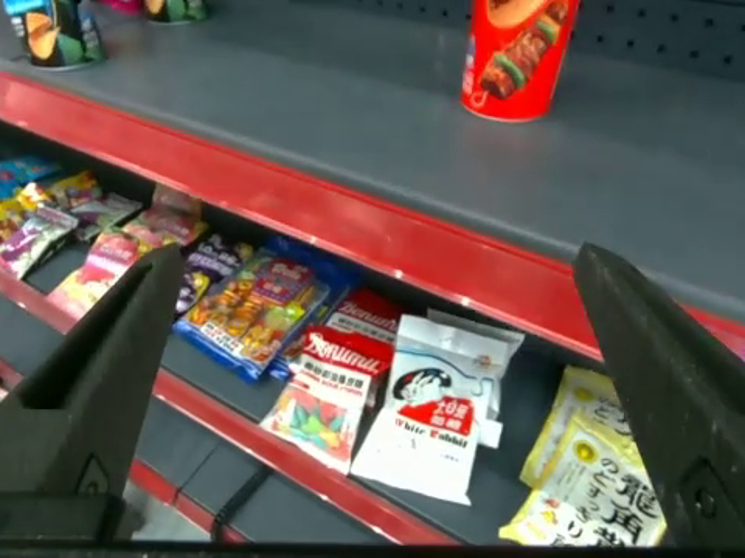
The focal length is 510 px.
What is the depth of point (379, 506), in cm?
59.6
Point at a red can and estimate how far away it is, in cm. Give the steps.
Pixel: (517, 53)
Opposite edges: (469, 52), (563, 63)
Apparent size = sqrt((563 - 469)^2 + (63 - 52)^2) = 95 px
Actual size: about 6.3 cm
Depth = focal length * actual size / apparent size = 510 * 6.3 / 95 = 33.8 cm
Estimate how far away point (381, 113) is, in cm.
38.3
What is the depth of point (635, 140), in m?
0.356
